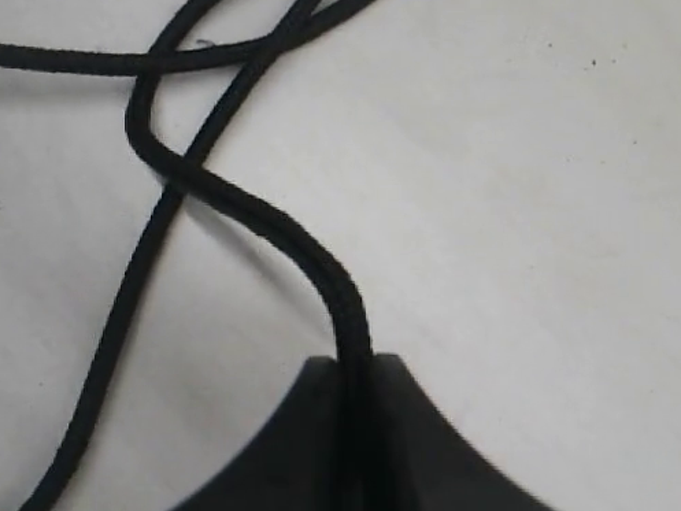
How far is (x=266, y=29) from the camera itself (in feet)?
0.719

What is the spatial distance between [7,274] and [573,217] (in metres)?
0.181

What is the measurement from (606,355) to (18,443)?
18.5 centimetres

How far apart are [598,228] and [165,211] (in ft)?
0.468

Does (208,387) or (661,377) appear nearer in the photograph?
(208,387)

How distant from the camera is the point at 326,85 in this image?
0.221 m

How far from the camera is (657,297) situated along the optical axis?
9.11 inches

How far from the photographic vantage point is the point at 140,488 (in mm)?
201

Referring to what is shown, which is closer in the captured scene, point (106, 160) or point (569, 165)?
point (106, 160)

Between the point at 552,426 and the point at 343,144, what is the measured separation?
0.114 meters

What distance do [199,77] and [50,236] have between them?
67mm

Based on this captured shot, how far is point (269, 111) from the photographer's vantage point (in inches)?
8.54

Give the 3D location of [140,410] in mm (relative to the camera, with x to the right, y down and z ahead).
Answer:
(-60, 46, 203)

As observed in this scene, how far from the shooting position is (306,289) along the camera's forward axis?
0.701 feet

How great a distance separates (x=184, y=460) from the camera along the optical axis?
0.668 feet

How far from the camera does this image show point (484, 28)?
0.231 meters

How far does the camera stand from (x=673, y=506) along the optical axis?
0.741 feet

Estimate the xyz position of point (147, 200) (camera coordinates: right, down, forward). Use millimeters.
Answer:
(-60, -17, 208)

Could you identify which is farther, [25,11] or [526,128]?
[526,128]

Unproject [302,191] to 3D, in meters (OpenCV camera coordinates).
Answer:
(-0.012, -0.021, 0.216)

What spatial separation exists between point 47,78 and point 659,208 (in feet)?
0.672
